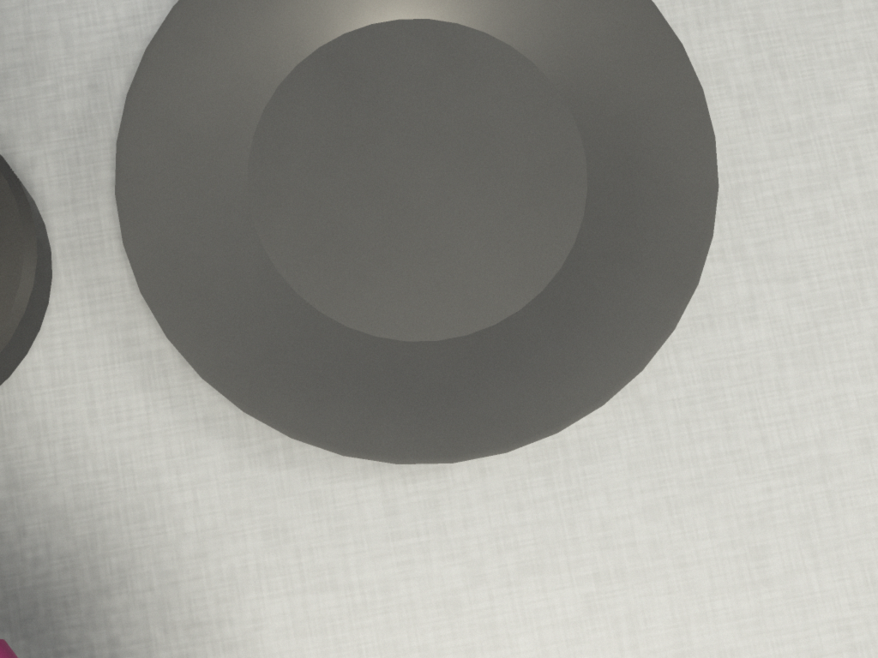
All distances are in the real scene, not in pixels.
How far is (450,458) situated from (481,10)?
0.195m

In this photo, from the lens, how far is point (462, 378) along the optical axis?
1.954 ft

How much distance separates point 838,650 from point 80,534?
302 mm

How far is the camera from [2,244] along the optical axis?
1.890ft

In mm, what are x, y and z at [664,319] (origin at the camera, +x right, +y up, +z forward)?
(90, 4, 597)

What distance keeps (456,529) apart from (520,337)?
8.1 cm

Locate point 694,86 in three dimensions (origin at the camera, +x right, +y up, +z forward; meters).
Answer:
(0.106, 0.101, 0.620)

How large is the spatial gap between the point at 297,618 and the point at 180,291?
0.137 m

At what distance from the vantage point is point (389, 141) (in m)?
0.624

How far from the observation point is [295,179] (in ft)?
2.029

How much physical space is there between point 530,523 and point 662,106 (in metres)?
0.182

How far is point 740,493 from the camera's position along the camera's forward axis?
599 mm

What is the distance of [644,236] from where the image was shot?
2.000ft

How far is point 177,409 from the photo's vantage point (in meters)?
0.599

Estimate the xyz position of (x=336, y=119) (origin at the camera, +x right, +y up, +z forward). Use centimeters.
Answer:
(-4.3, 8.8, 62.5)

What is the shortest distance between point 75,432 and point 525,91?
0.234 meters

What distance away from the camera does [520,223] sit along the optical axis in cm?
61.7

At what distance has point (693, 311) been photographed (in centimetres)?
61.6
